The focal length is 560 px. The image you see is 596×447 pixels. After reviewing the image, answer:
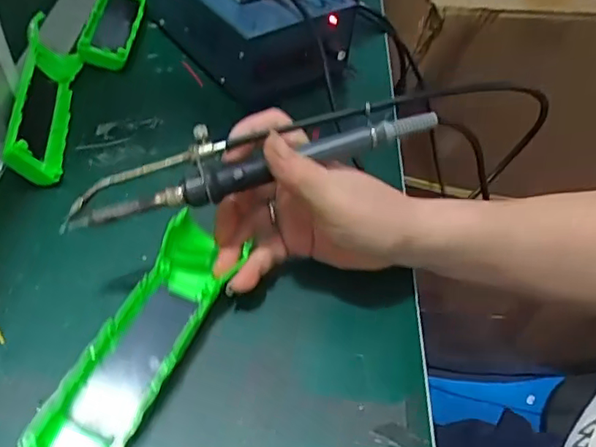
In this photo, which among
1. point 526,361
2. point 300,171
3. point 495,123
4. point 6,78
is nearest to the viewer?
point 300,171

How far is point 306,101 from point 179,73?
0.399ft

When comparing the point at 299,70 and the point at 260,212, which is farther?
the point at 299,70

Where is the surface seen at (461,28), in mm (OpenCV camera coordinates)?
(167, -200, 579)

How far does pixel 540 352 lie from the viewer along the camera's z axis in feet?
3.351

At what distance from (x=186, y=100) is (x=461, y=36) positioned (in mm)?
299

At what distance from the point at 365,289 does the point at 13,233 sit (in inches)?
9.48

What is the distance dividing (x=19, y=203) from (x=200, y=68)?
21.5 centimetres

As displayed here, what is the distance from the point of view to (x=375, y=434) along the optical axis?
0.303 m

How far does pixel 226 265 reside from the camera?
331 millimetres

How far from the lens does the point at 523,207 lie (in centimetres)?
37.0

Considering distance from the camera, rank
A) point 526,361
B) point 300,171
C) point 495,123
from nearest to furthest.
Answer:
point 300,171, point 495,123, point 526,361

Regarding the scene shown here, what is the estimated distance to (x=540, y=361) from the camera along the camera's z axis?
104.7cm

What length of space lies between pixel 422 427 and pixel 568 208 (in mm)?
177

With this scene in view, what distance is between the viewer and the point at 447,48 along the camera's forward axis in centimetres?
60.6

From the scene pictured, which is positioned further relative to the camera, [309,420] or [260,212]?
[260,212]

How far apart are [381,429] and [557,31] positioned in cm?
47.0

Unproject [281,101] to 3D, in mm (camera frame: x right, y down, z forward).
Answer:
(-16, -112, 509)

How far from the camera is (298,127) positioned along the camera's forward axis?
0.312 metres

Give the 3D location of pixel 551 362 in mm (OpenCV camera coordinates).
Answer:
(468, 258, 1047)

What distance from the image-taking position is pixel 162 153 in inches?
17.12

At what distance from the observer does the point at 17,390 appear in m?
0.302
